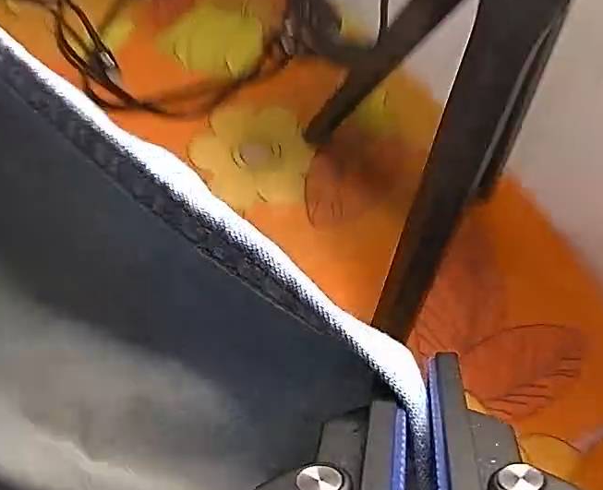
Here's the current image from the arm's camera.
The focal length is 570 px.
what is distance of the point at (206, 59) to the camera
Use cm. 32.6 cm
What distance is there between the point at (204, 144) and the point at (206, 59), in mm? 66 mm
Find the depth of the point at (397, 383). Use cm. 10.8 cm
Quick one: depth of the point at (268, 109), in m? 0.312 m
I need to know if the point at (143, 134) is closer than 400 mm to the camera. Yes
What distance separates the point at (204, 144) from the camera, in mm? 294 mm
